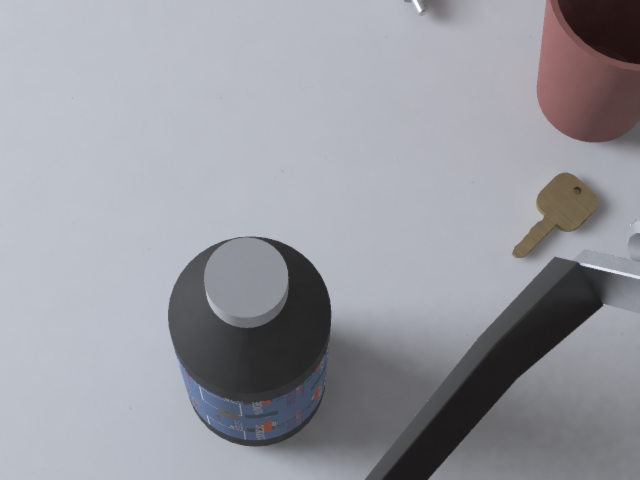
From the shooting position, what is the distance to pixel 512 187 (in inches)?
26.61

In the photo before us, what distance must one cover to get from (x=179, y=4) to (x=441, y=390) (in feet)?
1.242

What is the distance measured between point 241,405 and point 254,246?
79 mm

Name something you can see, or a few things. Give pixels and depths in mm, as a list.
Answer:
- bottle (252, 339): 518 mm

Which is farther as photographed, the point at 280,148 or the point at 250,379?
the point at 280,148

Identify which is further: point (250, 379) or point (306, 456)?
point (306, 456)

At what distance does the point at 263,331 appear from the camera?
0.516 metres

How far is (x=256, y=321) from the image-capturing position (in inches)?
19.83

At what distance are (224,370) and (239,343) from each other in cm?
1.6

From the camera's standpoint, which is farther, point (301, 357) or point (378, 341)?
point (378, 341)

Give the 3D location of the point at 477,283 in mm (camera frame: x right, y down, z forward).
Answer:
(74, 20, 659)

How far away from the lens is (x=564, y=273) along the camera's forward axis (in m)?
0.389

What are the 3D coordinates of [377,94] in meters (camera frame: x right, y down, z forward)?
(0.028, -0.071, 0.691)

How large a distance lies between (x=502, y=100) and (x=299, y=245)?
0.125 meters

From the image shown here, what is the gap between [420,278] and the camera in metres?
0.660

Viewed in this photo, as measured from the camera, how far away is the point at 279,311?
0.511 m

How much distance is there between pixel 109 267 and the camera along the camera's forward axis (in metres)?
0.659

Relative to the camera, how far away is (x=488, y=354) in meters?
0.379
